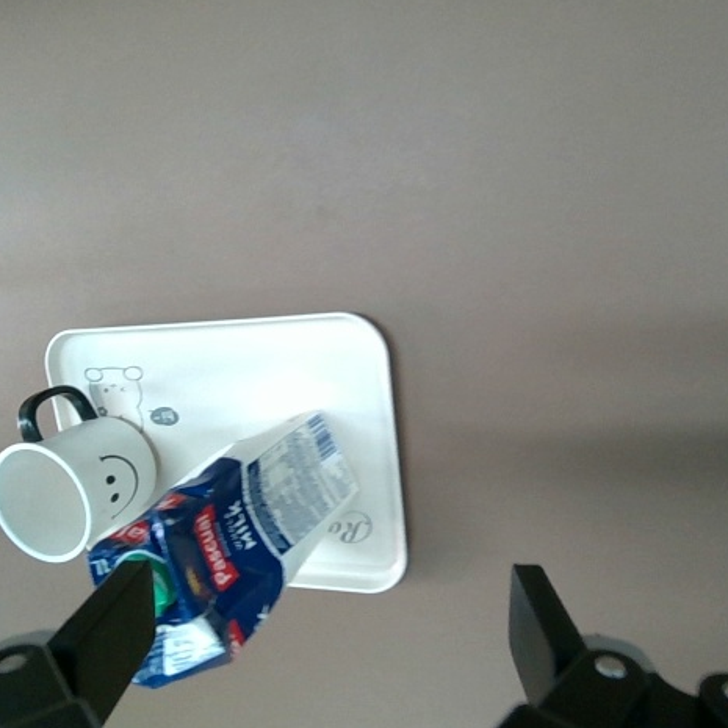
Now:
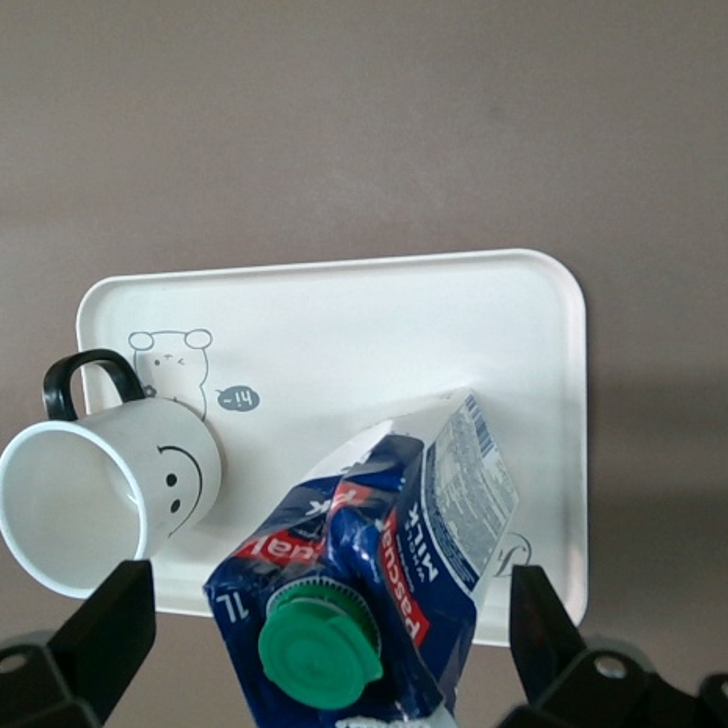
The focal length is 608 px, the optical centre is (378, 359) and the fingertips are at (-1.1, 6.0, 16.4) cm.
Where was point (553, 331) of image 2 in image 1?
[372, 369]
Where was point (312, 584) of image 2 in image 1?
[136, 554]
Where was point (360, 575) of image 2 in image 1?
[160, 549]
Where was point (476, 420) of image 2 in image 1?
[318, 434]
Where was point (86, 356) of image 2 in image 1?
[51, 391]
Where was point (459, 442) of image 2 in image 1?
[294, 453]
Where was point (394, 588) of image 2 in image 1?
[209, 554]
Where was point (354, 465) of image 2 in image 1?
[188, 481]
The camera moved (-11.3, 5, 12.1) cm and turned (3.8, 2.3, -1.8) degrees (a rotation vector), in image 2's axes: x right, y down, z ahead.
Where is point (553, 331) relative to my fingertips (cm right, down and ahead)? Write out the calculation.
Same point in image 1: (372, 369)
Lens distortion: small
Corrected for the turn = (372, 369) rotated by (-3.8, -2.3, 1.8) degrees = (347, 409)
Disparity in x = 347 − 553 = -206 px
Pixels from centre = 347 − 378 = -31 px
Depth = (focal length × move right − pixels from centre × move ahead) / disparity = (608 × (-11.3) − (-31) × 12.1) / (-206) = (-6870.4 − (-375.1)) / (-206) = -6495.3 / (-206) = 31.5 cm
Right of the camera = (x − centre x) × depth / focal length = (553 − 378) × 31.5 / 608 = 9.1 cm
Down from the camera = (y − centre y) × depth / focal length = (331 − 359) × 31.5 / 608 = -1.5 cm
Offset = (right, down, depth) − fingertips = (9.1, -1.5, 31.5) − (-1.1, 6.0, 16.4) = (10.2, -7.5, 15.1) cm
Between the fingers? no
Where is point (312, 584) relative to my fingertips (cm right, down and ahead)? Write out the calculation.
Same point in image 1: (136, 554)
Lens distortion: small
Corrected for the turn = (136, 554) rotated by (-3.8, -2.3, 1.8) degrees = (94, 595)
Disparity in x = 94 − 312 = -218 px
Pixels from centre = 94 − 378 = -284 px
Depth = (focal length × move right − pixels from centre × move ahead) / disparity = (608 × (-11.3) − (-284) × 12.1) / (-218) = (-6870.4 − (-3436.4)) / (-218) = -3434 / (-218) = 15.8 cm
Right of the camera = (x − centre x) × depth / focal length = (312 − 378) × 15.8 / 608 = -1.7 cm
Down from the camera = (y − centre y) × depth / focal length = (584 − 359) × 15.8 / 608 = 5.8 cm
Offset = (right, down, depth) − fingertips = (-1.7, 5.8, 15.8) − (-1.1, 6.0, 16.4) = (-0.6, -0.2, -0.6) cm
Between the fingers? yes
